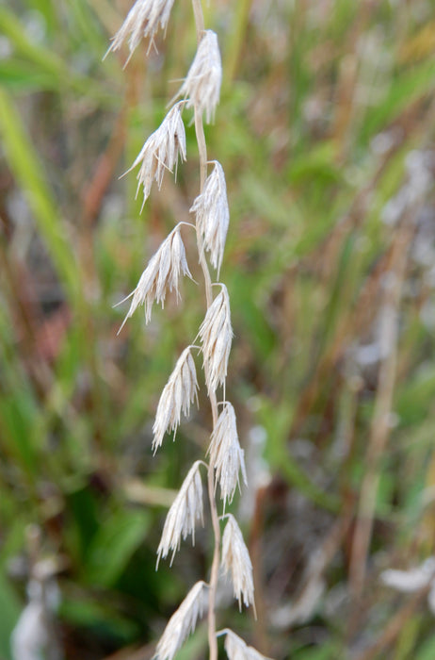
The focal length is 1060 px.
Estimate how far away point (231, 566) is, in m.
0.158
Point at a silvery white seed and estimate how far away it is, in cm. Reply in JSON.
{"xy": [213, 214], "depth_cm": 13.8}
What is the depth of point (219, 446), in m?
0.150
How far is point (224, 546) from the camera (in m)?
0.159
